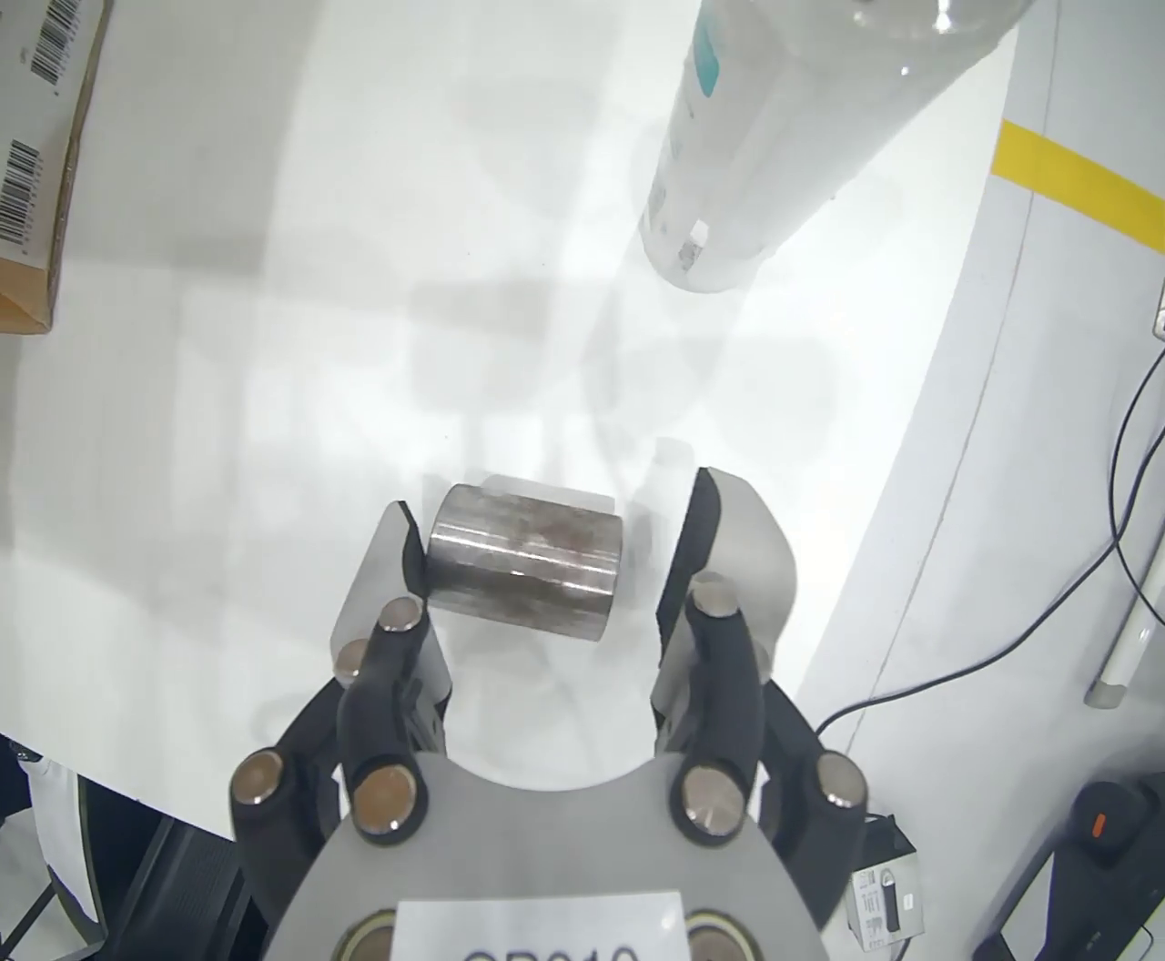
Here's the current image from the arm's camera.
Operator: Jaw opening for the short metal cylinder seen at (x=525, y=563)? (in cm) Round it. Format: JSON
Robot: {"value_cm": 3}
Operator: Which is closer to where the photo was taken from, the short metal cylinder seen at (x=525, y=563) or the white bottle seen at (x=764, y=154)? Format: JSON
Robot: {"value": "white bottle"}
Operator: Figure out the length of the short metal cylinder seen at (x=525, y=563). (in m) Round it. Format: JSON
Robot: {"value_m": 0.05}
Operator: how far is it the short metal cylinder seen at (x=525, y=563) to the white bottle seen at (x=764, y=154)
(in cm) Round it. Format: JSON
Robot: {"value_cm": 10}
